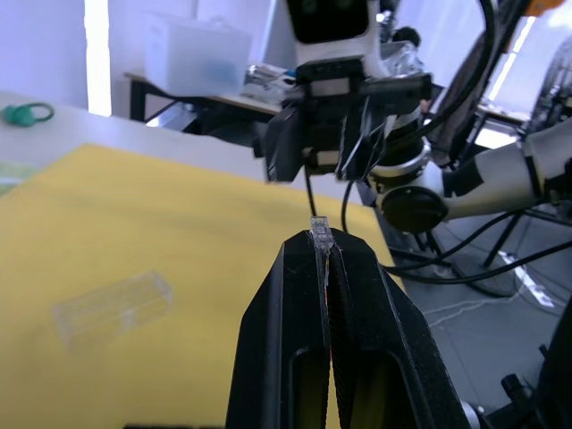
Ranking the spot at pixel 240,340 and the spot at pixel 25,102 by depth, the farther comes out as the spot at pixel 25,102.
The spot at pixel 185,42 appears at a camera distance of 90cm.
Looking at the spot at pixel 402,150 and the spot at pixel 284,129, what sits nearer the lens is the spot at pixel 284,129.
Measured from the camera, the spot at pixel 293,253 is 8cm away.
